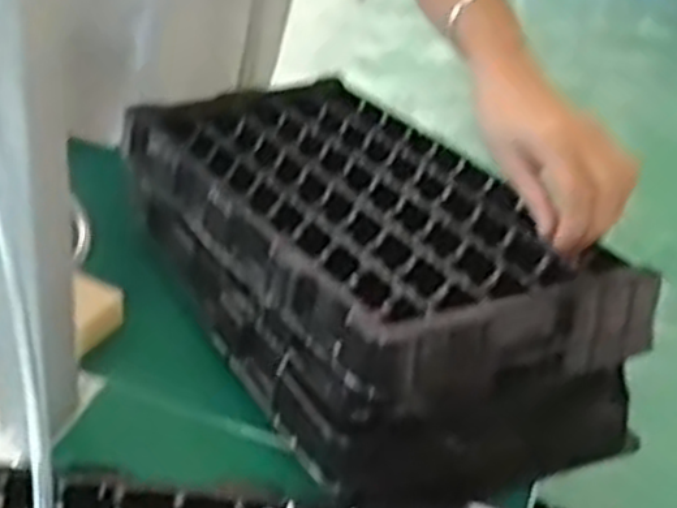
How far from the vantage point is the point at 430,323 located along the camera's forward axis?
55.0 cm

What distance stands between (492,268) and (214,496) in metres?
0.214

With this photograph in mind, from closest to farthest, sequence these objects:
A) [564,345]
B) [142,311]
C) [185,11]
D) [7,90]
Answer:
[7,90] < [564,345] < [142,311] < [185,11]

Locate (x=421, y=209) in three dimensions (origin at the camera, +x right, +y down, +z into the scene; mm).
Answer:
(54, -30, 689)

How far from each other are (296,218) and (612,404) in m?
0.225

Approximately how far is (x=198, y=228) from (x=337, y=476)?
20.1 cm

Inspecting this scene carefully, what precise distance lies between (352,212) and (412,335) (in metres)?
0.148

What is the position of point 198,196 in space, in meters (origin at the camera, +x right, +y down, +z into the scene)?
(-0.095, -0.039, 0.693)

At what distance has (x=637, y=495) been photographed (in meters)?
1.509

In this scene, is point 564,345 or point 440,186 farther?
point 440,186

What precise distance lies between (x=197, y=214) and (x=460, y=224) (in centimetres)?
17.4

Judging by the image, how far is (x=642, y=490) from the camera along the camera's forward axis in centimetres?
151.3

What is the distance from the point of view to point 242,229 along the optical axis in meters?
0.642

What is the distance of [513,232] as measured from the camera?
651mm

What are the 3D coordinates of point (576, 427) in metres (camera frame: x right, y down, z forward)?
(0.144, 0.106, 0.654)

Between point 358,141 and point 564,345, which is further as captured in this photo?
point 358,141

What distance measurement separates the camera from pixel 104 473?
1.816ft

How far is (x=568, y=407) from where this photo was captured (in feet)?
2.125

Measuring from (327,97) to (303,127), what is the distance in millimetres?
67

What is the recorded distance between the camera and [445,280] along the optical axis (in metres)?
0.608

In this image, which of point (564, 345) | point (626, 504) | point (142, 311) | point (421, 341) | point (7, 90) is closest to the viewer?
point (7, 90)

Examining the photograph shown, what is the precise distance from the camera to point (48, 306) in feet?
1.839
